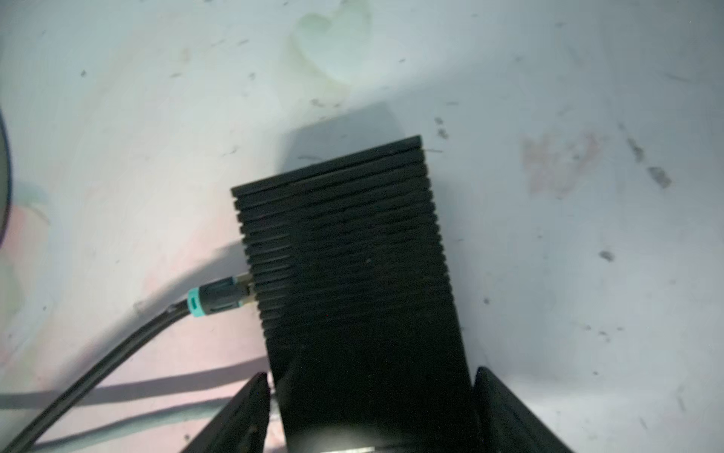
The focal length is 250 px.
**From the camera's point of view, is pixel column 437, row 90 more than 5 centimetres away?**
Yes

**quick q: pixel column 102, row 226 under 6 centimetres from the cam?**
No

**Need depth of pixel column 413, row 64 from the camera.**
Around 10.4 centimetres.

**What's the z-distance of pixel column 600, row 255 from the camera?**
The camera is 9.6 centimetres from pixel column 600, row 255.

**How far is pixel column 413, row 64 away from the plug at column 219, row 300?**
Around 11.8 centimetres, point to point.

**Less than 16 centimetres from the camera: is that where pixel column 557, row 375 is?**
Yes

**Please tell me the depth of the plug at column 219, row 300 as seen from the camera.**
Looks like 10.0 centimetres.

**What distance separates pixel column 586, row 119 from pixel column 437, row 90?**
Roughly 5.6 centimetres.

